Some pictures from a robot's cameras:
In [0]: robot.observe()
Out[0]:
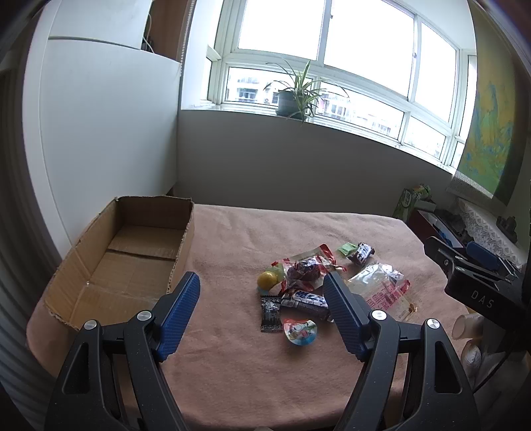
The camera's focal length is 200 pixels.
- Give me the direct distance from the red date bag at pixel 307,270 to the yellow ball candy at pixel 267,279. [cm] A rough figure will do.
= 6
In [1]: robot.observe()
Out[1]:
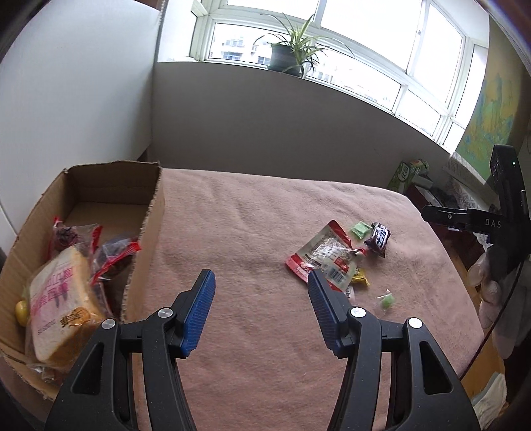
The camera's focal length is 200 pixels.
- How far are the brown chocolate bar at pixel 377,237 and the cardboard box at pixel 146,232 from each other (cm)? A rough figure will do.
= 29
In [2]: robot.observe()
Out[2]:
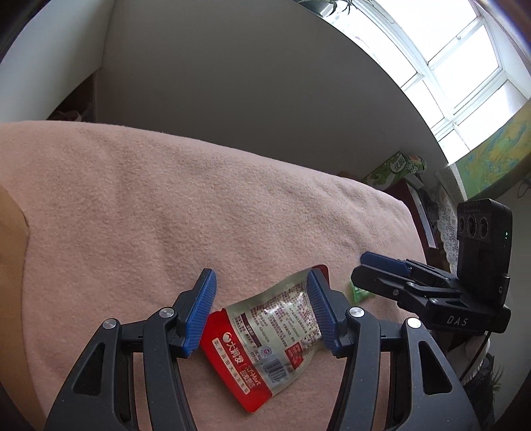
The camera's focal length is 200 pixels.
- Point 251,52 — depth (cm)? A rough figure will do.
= 37
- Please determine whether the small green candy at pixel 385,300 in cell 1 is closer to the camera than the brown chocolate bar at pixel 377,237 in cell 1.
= yes
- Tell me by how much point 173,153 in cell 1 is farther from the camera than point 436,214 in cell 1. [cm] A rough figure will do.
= 54
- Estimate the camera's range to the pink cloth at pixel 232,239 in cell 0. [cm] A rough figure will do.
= 36
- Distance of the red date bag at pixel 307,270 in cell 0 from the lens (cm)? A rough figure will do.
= 27
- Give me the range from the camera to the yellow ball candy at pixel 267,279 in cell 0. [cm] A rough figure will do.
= 27
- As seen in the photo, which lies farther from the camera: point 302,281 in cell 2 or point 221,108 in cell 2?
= point 221,108 in cell 2
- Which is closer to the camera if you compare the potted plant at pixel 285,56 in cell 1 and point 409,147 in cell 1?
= potted plant at pixel 285,56 in cell 1
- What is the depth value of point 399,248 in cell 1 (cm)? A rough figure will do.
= 29
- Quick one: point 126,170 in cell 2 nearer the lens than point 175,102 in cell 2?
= yes
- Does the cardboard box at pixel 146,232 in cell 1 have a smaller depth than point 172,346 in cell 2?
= no
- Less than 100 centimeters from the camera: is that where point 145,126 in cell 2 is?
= yes
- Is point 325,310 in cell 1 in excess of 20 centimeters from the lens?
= no
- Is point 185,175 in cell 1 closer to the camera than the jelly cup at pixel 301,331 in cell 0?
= no
